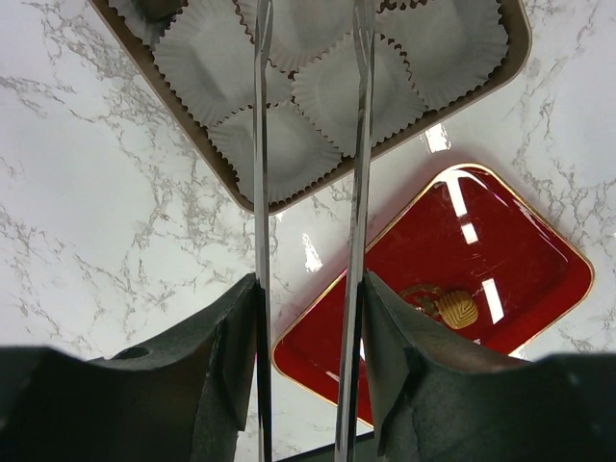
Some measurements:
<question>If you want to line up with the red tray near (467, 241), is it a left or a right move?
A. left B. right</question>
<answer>B.</answer>
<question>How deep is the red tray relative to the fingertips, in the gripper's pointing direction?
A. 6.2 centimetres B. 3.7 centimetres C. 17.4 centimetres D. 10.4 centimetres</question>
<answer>D.</answer>
